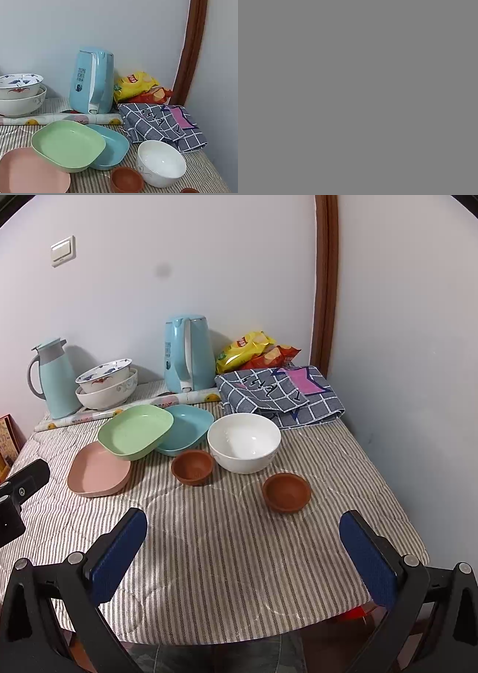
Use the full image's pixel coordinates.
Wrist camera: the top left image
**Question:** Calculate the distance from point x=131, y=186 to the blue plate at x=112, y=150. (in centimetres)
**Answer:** The distance is about 12.1 centimetres.

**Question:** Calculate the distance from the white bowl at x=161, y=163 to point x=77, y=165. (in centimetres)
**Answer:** The distance is about 21.2 centimetres.

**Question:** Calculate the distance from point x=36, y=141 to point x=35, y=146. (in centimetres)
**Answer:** The distance is about 2.0 centimetres.

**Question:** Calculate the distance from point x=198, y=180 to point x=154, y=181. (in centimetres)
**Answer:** The distance is about 17.6 centimetres.

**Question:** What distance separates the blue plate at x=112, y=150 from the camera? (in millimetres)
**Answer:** The blue plate at x=112, y=150 sits about 451 millimetres away.

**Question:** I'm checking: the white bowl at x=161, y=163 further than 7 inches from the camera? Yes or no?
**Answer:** Yes.

